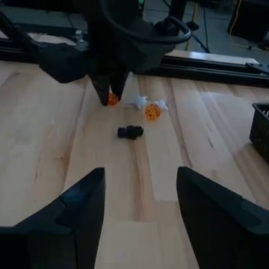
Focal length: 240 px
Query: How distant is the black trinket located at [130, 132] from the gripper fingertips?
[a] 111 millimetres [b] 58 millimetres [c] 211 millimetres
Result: c
